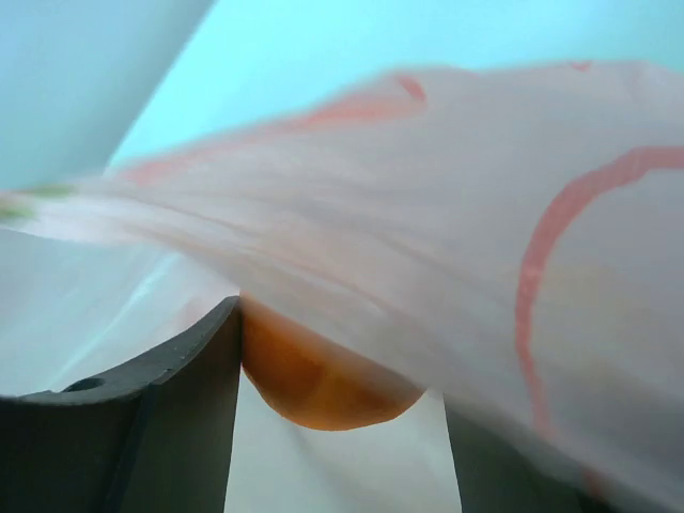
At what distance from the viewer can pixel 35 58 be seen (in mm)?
426

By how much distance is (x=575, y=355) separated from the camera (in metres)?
0.205

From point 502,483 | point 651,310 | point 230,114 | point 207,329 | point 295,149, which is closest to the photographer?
point 502,483

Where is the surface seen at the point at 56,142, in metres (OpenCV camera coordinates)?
(-0.328, -0.126, 0.478)

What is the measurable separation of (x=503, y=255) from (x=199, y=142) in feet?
1.010

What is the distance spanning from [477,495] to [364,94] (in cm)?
28.7

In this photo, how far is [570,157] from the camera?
22.8 centimetres

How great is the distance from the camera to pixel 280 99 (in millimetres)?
368

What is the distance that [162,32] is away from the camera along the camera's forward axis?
0.485 metres

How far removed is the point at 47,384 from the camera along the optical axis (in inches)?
15.63

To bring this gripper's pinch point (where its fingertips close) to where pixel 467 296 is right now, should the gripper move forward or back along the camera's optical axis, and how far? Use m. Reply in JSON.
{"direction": "forward", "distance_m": 0.080}

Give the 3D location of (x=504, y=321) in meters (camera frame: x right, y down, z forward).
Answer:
(0.084, 0.035, 0.215)

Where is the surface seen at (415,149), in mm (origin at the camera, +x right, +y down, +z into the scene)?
(48, -69, 278)

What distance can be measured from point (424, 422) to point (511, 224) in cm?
12.0

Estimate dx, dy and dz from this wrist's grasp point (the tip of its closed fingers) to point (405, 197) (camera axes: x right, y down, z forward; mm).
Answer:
(41, -53, 118)

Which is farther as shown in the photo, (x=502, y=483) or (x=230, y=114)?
(x=230, y=114)

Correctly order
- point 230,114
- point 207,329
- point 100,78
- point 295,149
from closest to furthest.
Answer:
1. point 207,329
2. point 295,149
3. point 230,114
4. point 100,78

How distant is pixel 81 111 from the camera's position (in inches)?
18.78

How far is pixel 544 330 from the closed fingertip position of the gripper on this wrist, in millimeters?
121

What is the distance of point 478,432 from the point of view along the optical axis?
98 millimetres

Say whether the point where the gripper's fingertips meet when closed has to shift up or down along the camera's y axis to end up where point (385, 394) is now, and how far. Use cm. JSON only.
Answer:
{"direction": "down", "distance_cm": 2.5}

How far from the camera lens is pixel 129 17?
45.8cm

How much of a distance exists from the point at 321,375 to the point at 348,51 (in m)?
0.300

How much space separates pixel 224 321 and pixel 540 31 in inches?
10.55

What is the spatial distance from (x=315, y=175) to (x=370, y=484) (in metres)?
0.207

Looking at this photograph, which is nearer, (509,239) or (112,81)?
(509,239)

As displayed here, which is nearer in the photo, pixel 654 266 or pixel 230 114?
pixel 654 266
